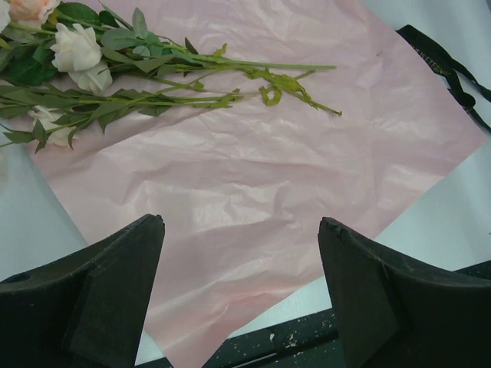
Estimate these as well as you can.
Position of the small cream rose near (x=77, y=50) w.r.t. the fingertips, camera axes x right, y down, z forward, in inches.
(-5.7, -5.4, 4.5)
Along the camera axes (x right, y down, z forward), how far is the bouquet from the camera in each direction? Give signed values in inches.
(-7.2, -5.5, 11.1)
